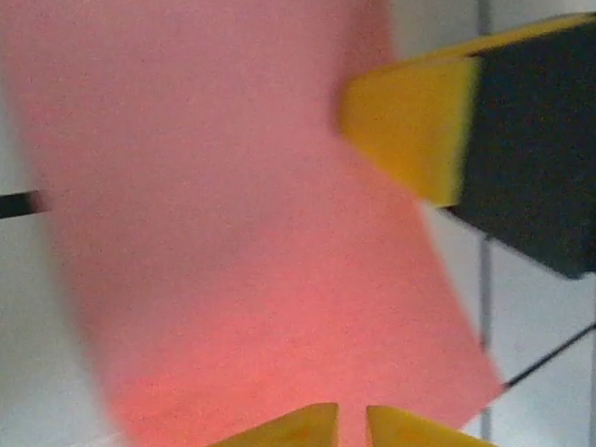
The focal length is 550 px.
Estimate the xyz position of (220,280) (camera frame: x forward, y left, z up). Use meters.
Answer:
(0.127, 0.017, -0.013)

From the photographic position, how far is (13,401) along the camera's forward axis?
0.103m

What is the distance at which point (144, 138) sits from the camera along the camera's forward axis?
0.112 metres

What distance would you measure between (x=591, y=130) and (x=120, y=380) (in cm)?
11.2

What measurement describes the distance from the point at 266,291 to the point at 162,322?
1.05 inches

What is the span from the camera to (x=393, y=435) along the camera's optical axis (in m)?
0.077

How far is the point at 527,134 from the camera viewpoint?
0.115 m

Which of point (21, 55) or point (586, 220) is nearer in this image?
point (21, 55)

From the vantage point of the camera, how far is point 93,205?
10.8 cm

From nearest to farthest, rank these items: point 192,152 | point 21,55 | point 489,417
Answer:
point 21,55
point 192,152
point 489,417

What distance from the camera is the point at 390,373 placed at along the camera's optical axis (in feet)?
0.549

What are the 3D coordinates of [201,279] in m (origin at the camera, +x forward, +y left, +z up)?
(0.124, 0.021, -0.012)

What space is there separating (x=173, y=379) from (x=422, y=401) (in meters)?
0.093

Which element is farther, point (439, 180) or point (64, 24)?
point (439, 180)

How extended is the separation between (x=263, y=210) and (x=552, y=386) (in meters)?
0.180

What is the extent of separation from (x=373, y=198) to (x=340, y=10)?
0.165 ft

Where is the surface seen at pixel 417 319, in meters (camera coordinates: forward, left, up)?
(0.172, -0.038, -0.031)

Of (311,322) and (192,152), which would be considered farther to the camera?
(311,322)

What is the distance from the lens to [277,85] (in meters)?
0.130

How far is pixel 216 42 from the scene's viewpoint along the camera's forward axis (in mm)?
119

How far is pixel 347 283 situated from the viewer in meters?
0.152

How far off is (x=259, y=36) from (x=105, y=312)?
6.8 centimetres

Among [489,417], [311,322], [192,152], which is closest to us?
[192,152]
